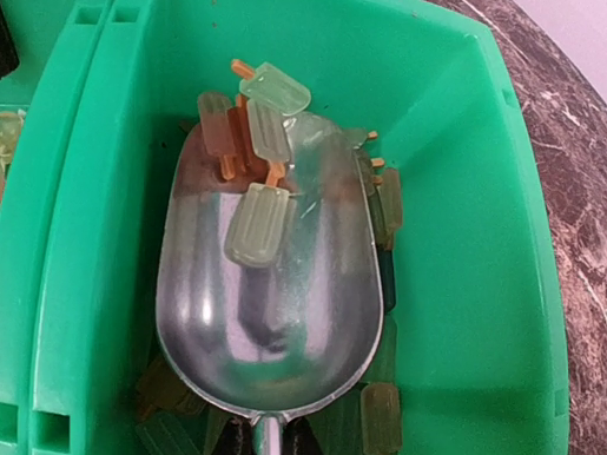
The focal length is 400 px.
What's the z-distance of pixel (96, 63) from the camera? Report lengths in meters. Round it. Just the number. 0.07
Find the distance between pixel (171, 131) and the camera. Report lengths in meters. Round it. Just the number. 0.15
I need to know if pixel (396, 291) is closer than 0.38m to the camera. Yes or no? Yes
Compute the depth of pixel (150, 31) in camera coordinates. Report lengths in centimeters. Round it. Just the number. 9
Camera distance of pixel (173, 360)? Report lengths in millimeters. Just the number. 84
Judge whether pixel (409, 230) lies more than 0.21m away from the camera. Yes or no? No
